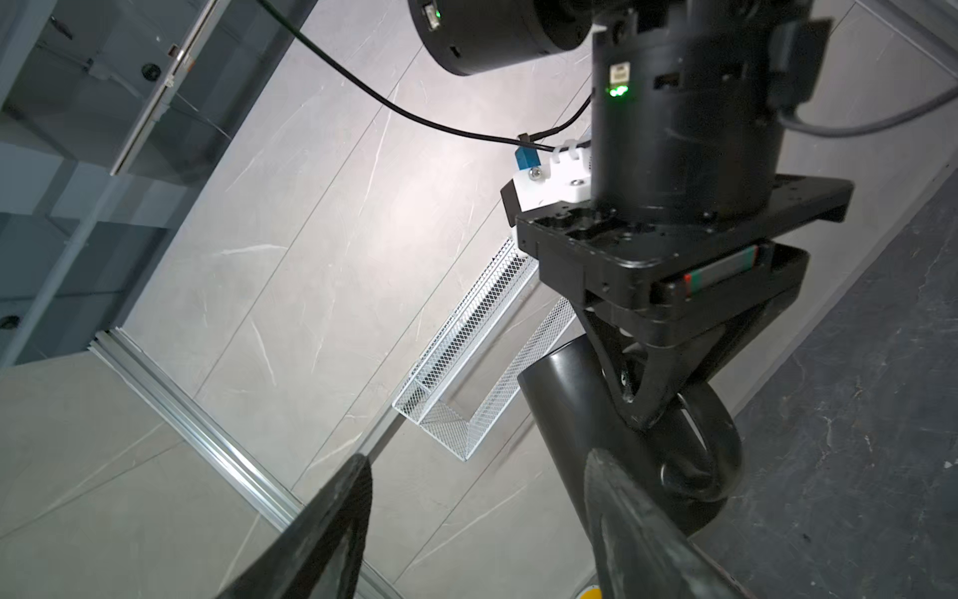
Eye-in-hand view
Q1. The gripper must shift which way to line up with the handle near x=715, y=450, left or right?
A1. I'm going with right.

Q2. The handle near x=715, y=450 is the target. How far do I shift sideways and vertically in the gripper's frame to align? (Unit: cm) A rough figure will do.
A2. It's 9 cm to the right and 3 cm down.

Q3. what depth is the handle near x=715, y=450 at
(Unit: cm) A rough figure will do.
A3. Estimated at 13 cm.

